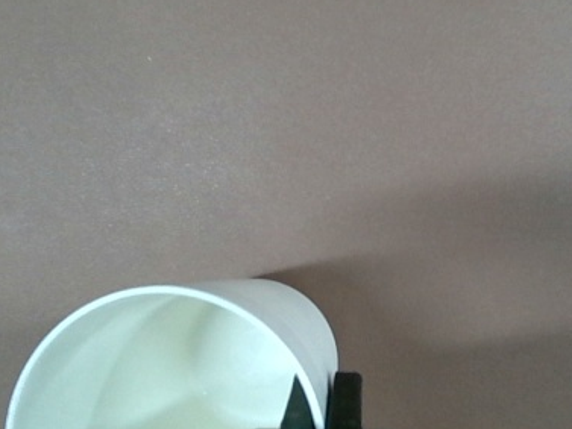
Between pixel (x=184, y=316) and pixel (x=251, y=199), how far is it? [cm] 4.7
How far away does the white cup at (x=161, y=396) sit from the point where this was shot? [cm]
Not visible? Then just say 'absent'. 19.3
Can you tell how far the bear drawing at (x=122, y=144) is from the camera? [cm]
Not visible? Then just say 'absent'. absent
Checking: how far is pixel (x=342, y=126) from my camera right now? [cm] 21.1
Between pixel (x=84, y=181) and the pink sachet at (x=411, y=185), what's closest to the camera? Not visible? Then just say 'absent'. absent
